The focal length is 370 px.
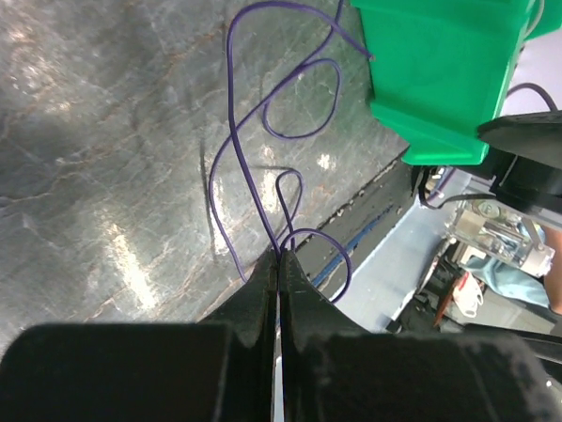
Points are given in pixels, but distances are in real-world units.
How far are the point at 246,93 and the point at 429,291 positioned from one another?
13.547 feet

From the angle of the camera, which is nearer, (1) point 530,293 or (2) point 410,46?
(2) point 410,46

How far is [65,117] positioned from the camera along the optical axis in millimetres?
103

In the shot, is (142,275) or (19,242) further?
(142,275)

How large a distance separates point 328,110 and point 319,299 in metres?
0.143

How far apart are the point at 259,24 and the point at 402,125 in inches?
5.24

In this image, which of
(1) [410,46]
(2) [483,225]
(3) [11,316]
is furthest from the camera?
(2) [483,225]

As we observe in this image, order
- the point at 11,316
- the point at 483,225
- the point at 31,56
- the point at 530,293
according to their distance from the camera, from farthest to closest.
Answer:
the point at 530,293
the point at 483,225
the point at 11,316
the point at 31,56

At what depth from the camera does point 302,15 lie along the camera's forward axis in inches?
6.29

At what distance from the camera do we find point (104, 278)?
0.456ft

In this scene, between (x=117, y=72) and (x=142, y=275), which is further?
(x=142, y=275)

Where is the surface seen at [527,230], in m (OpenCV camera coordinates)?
(0.506, 0.041, 0.744)

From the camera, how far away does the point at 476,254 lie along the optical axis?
143.7 cm

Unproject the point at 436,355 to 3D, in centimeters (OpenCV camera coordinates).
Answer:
(1.4, 1.3, 3.2)

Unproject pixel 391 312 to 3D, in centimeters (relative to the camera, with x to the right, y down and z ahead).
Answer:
(22.7, 20.9, 75.4)

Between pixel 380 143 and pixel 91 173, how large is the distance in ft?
0.768

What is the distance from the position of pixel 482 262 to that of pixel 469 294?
1.837 metres

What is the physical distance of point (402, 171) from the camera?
1.236ft

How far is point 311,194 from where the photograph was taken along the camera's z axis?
0.793 ft

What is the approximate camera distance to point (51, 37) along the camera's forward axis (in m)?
0.092

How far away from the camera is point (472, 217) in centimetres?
81.6

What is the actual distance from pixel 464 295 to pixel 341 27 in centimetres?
340.9

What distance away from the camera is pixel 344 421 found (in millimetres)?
28
